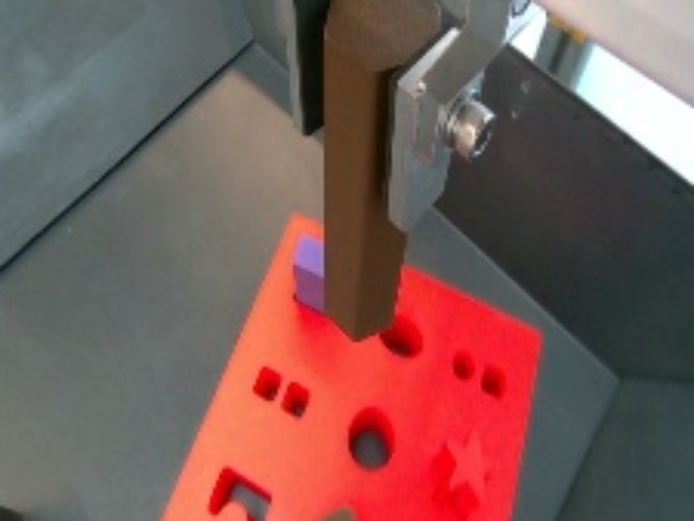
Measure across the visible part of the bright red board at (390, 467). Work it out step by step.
Actual size ≈ 22.9 cm
Edges: (216, 392), (508, 518)
Size in pixels = √((508 - 216)² + (518 - 392)²) = 318 px
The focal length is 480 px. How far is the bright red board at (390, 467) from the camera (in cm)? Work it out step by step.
Distance from the camera = focal length · actual size / size in pixels = 480 · 22.9 / 318 = 34.6 cm
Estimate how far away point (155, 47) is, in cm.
53.5
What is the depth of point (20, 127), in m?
0.471
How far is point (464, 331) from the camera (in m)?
0.401
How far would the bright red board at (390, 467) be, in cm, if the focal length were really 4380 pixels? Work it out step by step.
Distance from the camera = focal length · actual size / size in pixels = 4380 · 22.9 / 318 = 315.4 cm
